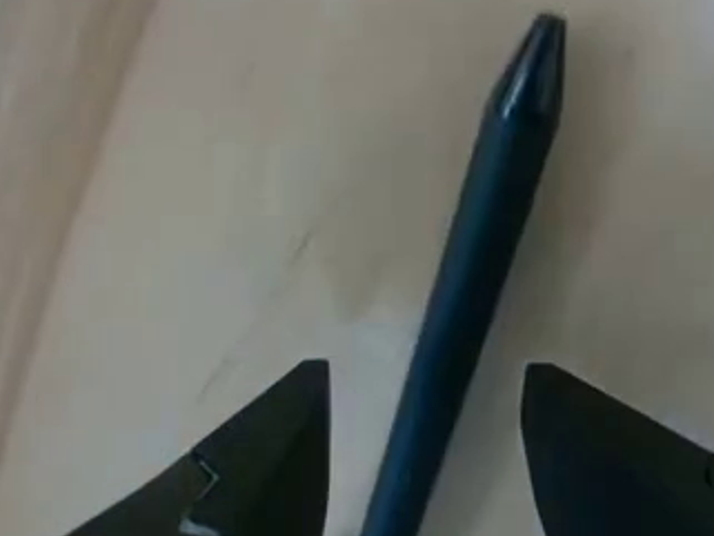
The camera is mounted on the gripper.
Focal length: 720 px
> Is the distance from the camera to the surface at 310,505 smaller than the distance from the camera to the surface at 161,74? Answer yes or no.
Yes.
> what is distance of the surface at 294,379 to the camera
10.0 cm.
> If I drew a straight line from the surface at 294,379 to the surface at 103,27, how long would it be?
6.1 cm.
> What depth would a depth sensor at the camera report for the surface at 103,27?
10.9 cm.
> Ranking the surface at 405,7 and the surface at 23,279 by distance from the camera, which comes out farther?
The surface at 23,279.
> Estimate depth: the surface at 161,123.
11.4 cm.
> Length of the straight line joining the surface at 310,505 and the surface at 161,123?
6.4 cm.
